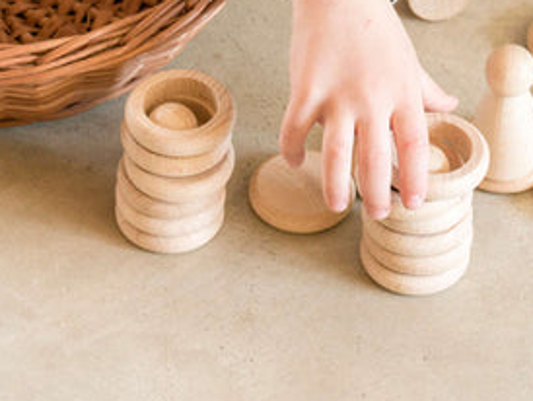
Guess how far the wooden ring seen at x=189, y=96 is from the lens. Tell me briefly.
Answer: Roughly 86.4 centimeters.
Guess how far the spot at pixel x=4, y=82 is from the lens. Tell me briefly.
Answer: 83.9 centimeters from the camera.
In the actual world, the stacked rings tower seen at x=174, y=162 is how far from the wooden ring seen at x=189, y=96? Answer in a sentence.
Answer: That's roughly 4.3 centimeters.
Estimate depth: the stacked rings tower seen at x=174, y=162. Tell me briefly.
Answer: Looks like 83.1 centimeters.
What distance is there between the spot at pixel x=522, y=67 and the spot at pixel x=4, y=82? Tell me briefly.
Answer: Roughly 22.6 centimeters in a straight line.
